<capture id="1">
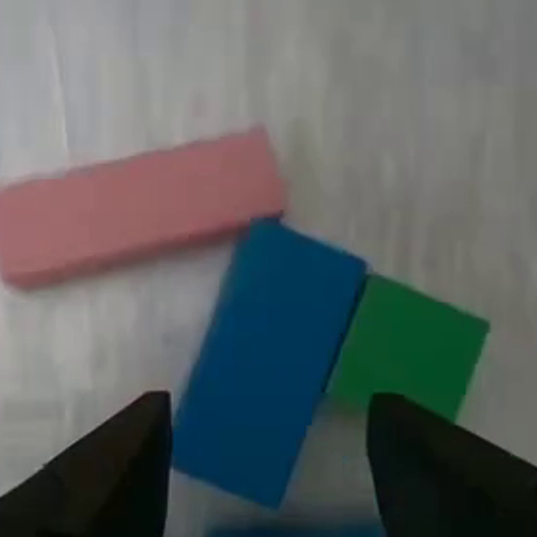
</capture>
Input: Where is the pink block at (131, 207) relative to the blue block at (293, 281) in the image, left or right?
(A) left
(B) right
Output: A
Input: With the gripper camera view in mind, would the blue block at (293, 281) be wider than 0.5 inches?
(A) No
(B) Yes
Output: B
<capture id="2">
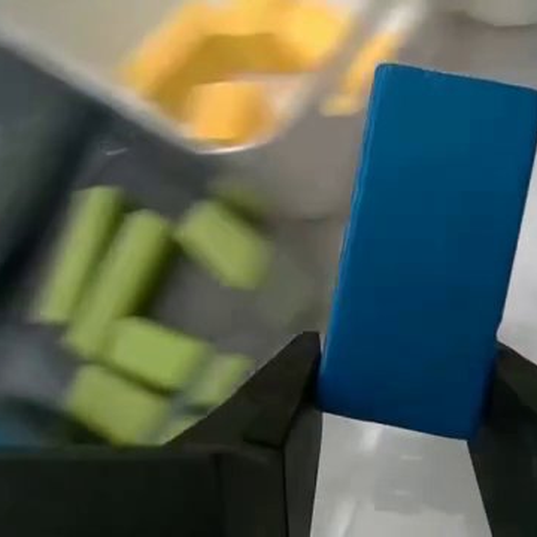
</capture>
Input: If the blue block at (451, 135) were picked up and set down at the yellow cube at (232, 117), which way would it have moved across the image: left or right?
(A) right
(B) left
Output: B
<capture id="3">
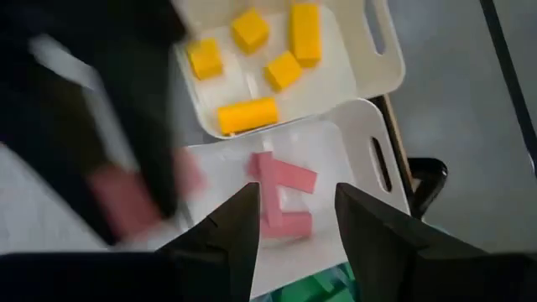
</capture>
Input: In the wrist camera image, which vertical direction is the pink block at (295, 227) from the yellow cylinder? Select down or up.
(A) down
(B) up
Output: A
